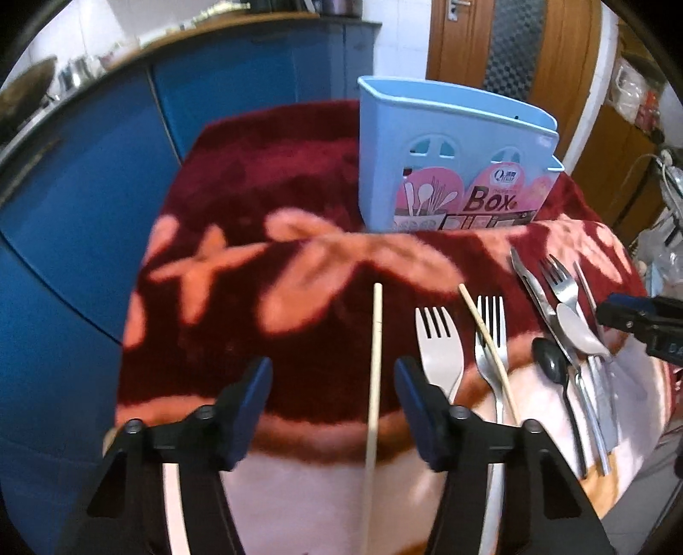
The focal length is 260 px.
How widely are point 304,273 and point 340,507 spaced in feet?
0.473

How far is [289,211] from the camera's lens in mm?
226

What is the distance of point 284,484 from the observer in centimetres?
10.8

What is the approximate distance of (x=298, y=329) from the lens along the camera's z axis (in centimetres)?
15.4

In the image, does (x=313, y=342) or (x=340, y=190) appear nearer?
(x=313, y=342)

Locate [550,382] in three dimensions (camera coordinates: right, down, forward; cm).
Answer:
(14.2, 6.0, 12.4)

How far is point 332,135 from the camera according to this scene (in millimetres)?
286

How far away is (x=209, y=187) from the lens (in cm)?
23.8

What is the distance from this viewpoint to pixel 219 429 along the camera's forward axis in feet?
0.229

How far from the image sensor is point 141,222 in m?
0.420

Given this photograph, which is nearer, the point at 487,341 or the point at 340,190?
the point at 487,341

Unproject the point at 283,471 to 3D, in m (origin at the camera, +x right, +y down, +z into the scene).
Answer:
(-0.027, 0.093, 0.112)

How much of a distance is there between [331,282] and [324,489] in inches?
4.88

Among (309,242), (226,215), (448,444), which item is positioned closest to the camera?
(448,444)

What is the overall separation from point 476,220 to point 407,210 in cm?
6.9

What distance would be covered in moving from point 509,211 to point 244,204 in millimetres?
243

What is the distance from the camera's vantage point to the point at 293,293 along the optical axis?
0.166 metres

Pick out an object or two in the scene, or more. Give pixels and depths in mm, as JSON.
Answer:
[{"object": "wooden chopstick", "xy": [375, 367], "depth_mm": 137}, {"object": "white plastic fork", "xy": [440, 350], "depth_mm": 134}, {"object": "light blue utensil box", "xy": [453, 171], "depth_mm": 149}, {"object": "metal fork", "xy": [500, 343], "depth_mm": 143}]
